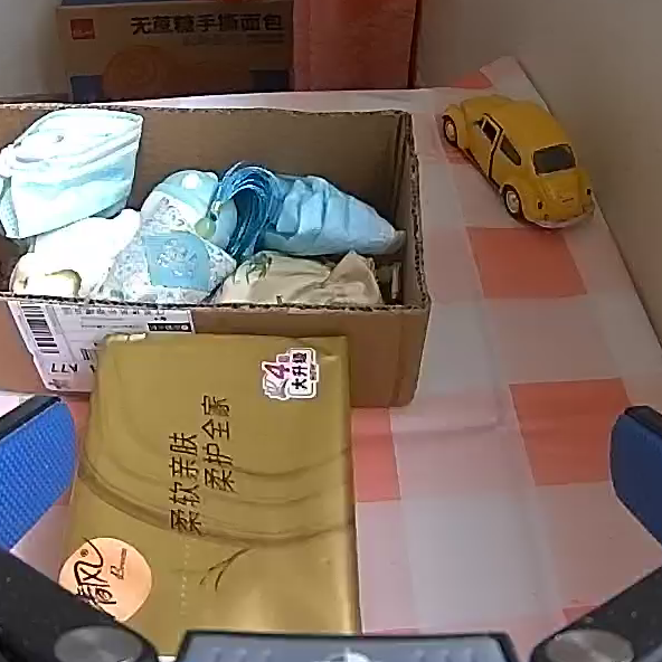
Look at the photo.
**Question:** Hey, can you tell me if the yellow toy car is wider than 100 millimetres? Format: JSON
**Answer:** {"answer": false}

**Question:** Which way in the image, up or down, should the robot move the pale blue face mask to put it at the gold tissue pack? Format: JSON
**Answer:** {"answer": "down"}

**Question:** In the image, should the gold tissue pack move up or down to reach the yellow toy car? Format: JSON
**Answer:** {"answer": "up"}

